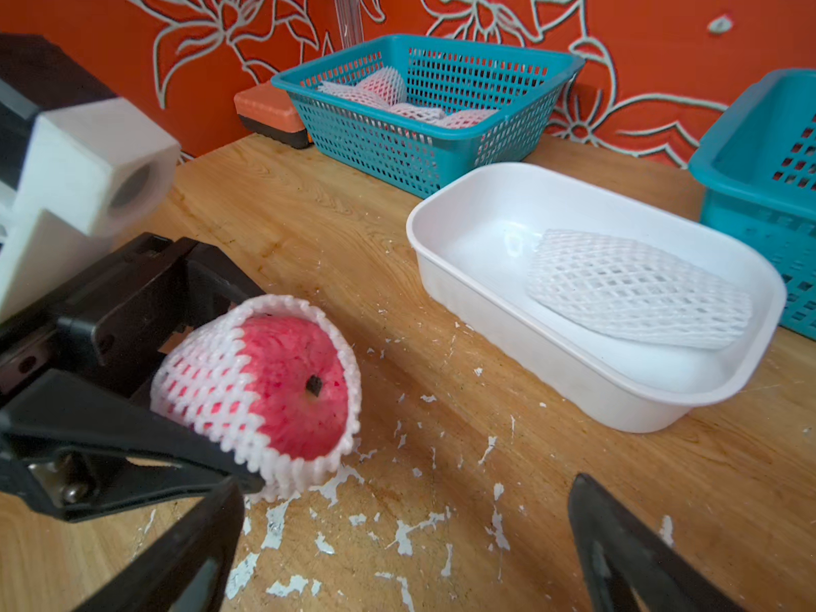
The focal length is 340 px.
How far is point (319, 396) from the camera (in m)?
0.149
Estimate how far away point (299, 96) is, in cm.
47.3
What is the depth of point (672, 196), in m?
0.407
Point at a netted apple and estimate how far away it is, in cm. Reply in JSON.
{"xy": [295, 387], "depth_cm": 13.9}
